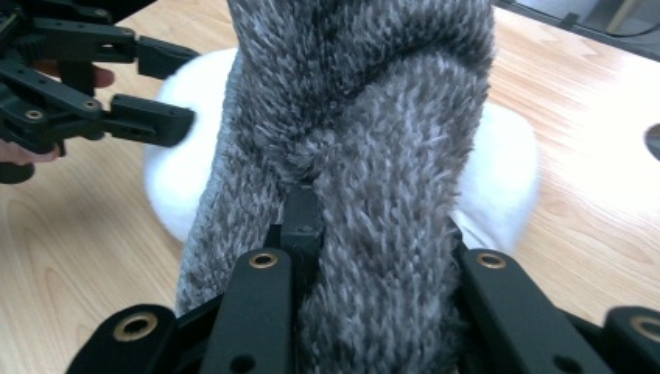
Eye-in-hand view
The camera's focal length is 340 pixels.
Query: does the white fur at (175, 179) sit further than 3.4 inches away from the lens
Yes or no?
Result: Yes
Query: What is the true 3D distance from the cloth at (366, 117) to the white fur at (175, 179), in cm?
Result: Approx. 12.8 centimetres
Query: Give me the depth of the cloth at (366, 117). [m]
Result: Approx. 0.084 metres
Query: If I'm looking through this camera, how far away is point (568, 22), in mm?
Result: Approx. 1294 millimetres
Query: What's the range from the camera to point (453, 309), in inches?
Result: Approx. 2.8 inches
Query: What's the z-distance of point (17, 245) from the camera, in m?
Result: Approx. 0.266 metres
